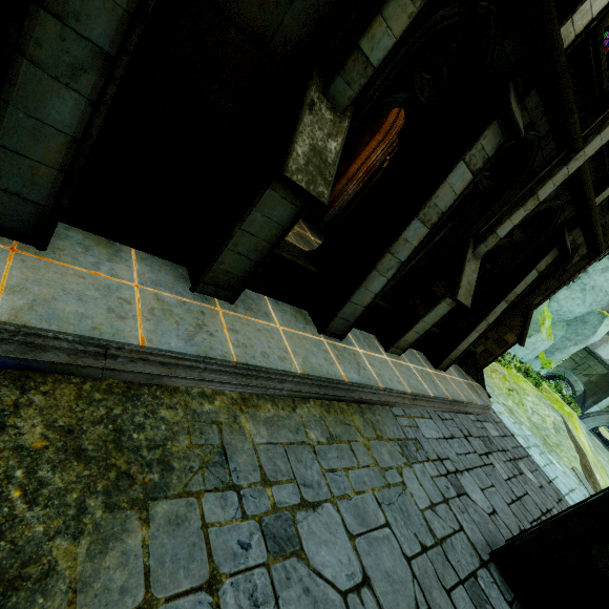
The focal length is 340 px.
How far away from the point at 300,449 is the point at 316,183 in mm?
3258

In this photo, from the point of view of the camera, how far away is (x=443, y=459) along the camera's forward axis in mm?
6515

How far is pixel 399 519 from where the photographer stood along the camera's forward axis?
4.41 metres

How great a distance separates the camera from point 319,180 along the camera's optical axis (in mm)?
4035

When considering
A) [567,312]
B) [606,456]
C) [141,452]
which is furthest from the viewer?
[606,456]

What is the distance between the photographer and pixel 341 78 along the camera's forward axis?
3869 millimetres

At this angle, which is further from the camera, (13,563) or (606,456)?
(606,456)

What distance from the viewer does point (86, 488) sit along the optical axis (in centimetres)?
245

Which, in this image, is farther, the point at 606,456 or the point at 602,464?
the point at 606,456

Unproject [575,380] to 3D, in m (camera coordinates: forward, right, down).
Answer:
(28.10, 22.95, 6.44)

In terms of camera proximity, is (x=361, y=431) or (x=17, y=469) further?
(x=361, y=431)

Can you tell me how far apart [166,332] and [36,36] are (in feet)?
8.64

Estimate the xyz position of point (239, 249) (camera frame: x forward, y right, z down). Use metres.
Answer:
(4.43, -0.85, -0.72)

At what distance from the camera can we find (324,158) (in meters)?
4.05

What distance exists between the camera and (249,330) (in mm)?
4813

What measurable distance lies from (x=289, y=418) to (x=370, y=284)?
2.84m

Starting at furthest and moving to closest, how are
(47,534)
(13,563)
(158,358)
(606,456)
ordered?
(606,456) > (158,358) > (47,534) > (13,563)

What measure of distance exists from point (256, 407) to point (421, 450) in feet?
12.1

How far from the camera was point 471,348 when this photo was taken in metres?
11.3

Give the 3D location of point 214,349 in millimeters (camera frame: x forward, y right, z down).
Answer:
(4022, -1073, 533)

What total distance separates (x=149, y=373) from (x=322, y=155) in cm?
312

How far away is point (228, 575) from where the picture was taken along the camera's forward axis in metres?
2.63

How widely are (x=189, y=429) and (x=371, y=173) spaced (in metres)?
8.27
